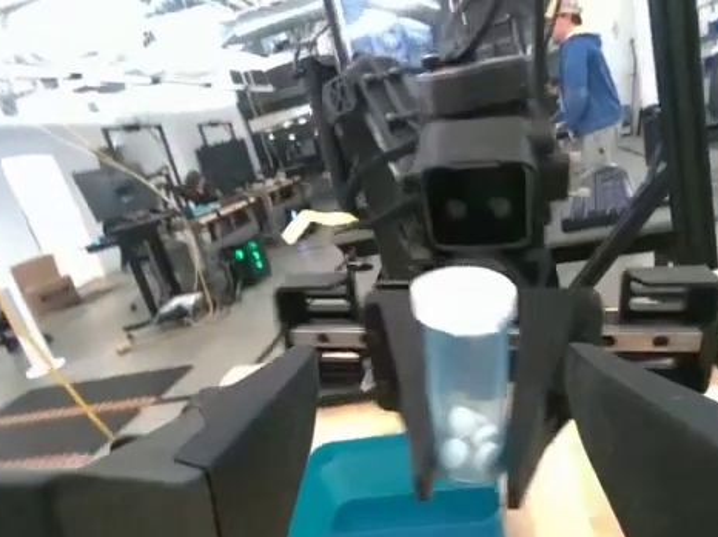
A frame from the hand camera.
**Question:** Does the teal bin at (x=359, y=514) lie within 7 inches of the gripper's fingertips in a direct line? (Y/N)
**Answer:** N

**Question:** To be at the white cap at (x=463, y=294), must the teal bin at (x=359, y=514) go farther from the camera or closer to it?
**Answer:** Closer

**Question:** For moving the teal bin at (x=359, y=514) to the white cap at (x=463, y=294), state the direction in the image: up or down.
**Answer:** Up

